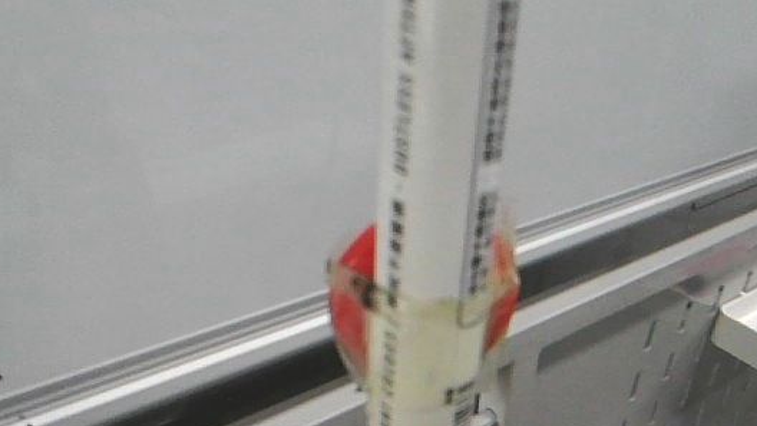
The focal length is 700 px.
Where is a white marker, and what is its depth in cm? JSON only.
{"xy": [449, 48], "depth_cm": 7.7}
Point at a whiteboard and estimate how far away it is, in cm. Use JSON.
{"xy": [165, 155], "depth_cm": 19.6}
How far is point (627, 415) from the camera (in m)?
0.49
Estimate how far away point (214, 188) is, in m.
0.21
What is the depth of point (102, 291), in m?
0.20
